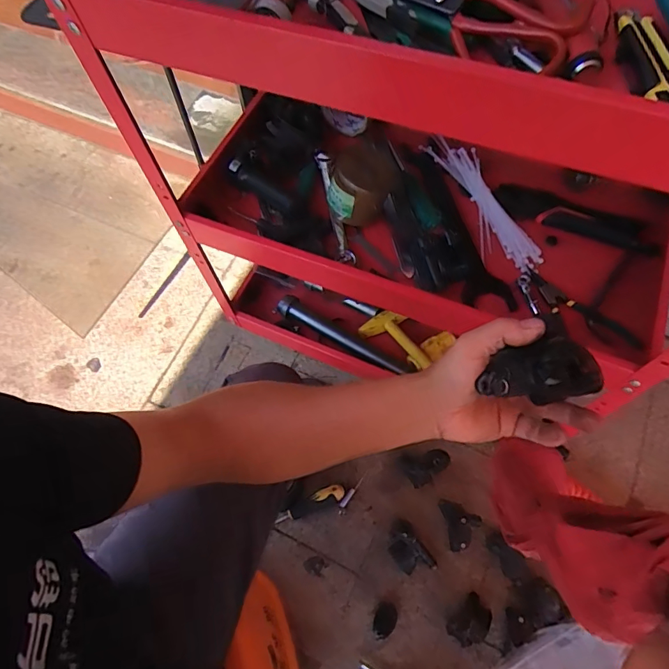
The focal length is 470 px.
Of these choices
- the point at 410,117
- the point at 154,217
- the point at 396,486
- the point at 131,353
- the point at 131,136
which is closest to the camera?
the point at 410,117

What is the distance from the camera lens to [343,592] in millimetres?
803

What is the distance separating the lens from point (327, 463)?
0.404 metres

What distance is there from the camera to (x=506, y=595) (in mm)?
783

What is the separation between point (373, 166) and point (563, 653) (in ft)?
2.491

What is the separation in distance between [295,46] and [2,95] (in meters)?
1.306

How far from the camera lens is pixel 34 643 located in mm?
236

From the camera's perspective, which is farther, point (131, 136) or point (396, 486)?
point (396, 486)

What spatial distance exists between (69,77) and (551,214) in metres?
1.178

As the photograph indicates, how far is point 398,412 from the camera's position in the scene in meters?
0.385

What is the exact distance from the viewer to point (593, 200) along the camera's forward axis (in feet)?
2.390

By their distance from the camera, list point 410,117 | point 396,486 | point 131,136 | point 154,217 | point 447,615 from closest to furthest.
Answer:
1. point 410,117
2. point 131,136
3. point 447,615
4. point 396,486
5. point 154,217

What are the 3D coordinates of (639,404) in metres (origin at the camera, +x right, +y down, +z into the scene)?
(0.593, 0.136, 0.911)

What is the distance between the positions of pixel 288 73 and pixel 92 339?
82.1 centimetres

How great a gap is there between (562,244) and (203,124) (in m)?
0.885

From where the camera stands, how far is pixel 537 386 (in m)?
0.360

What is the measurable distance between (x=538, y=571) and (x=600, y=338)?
42.5cm

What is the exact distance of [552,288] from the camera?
0.636 meters

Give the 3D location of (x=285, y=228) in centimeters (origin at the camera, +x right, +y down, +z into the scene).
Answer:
(-7.0, -15.3, 67.4)

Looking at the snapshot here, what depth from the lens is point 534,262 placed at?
66.1cm

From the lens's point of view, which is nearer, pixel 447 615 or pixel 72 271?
pixel 447 615

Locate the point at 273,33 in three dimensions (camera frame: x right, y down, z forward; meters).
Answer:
(-0.045, -0.223, 0.348)

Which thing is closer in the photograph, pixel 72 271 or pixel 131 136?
pixel 131 136
